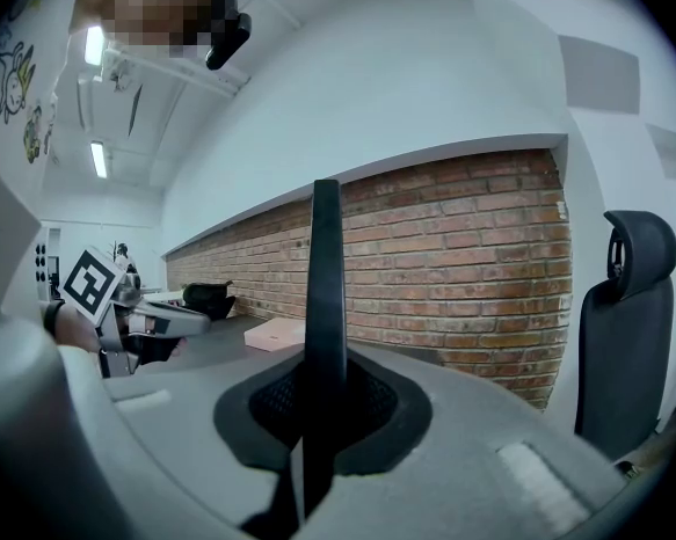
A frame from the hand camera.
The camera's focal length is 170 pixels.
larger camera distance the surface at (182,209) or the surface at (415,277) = the surface at (182,209)
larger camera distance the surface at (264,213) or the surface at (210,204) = the surface at (210,204)
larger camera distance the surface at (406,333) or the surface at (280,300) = the surface at (280,300)
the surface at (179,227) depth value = 176 centimetres
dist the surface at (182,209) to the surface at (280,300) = 203 centimetres
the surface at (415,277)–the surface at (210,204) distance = 155 centimetres
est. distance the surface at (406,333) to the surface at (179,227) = 271 centimetres
